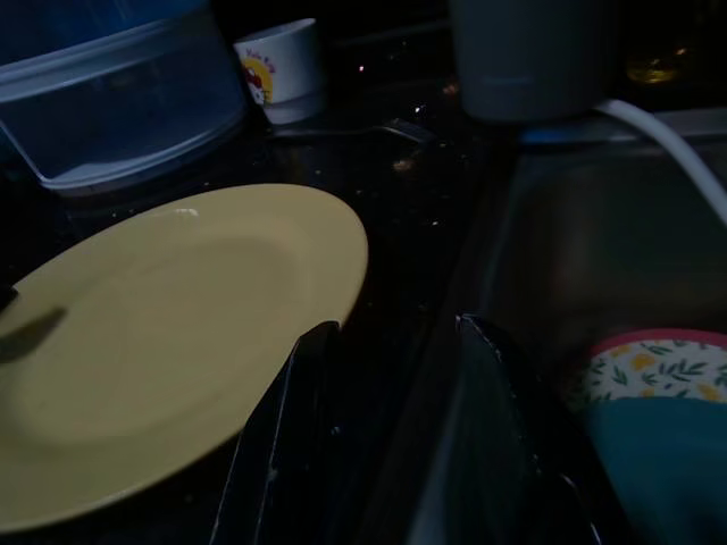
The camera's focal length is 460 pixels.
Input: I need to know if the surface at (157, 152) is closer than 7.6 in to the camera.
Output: Nope
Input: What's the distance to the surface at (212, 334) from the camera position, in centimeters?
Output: 21.8 cm
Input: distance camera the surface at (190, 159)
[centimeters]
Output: 45.1 cm
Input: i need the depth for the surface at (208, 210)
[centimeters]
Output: 30.4 cm
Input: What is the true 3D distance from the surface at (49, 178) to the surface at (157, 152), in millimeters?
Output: 106 mm
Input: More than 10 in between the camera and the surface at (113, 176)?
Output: Yep
